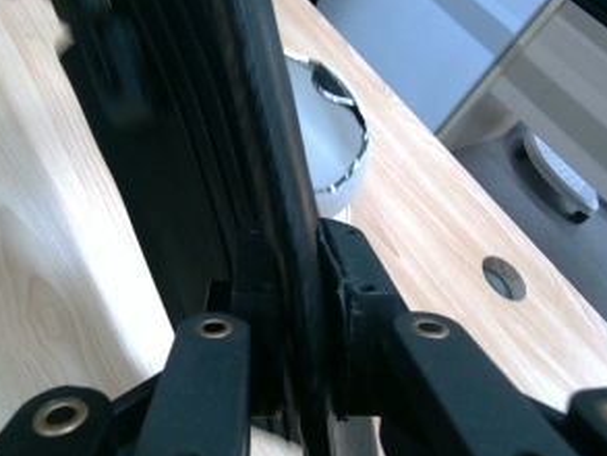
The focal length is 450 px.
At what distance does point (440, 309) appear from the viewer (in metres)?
0.387

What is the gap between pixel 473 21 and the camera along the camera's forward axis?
1.353 metres

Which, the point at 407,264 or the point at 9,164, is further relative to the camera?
the point at 407,264

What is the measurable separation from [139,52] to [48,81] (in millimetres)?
295

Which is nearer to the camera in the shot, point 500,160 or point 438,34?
point 438,34

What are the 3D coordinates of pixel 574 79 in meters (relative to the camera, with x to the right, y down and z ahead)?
(0.689, -0.379, 1.220)

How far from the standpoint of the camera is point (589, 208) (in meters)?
1.700

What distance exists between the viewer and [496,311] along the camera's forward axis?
416 mm

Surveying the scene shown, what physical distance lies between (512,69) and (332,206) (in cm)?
124.4

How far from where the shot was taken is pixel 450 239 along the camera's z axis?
45.2cm

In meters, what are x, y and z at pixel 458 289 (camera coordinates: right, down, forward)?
(0.136, 0.054, 0.413)

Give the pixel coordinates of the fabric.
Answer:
(235, 112)

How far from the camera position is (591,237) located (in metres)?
1.719

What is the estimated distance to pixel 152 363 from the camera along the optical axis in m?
0.261

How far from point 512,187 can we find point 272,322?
1.805 m

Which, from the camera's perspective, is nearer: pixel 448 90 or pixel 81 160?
pixel 81 160

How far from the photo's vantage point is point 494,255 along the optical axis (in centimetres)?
46.5

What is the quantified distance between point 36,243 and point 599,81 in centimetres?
133.3
